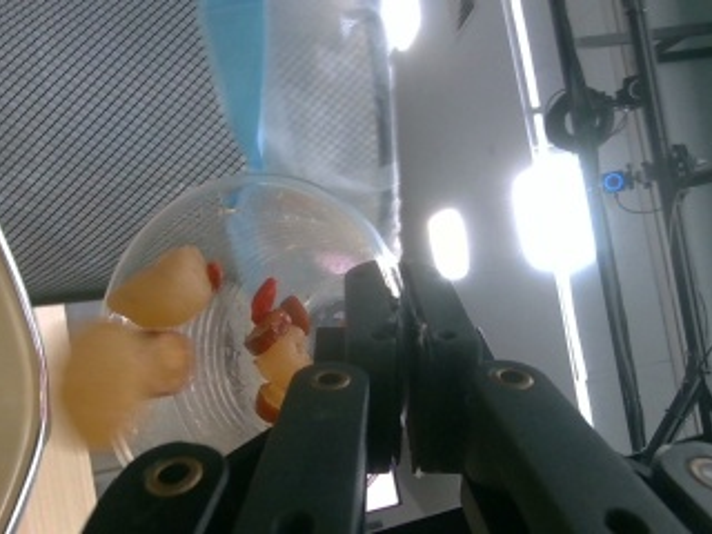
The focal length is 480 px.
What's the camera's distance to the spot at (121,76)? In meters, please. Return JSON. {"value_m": 0.196}
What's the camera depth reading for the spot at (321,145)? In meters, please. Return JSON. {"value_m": 0.203}
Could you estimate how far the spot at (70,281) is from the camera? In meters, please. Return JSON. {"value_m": 0.253}
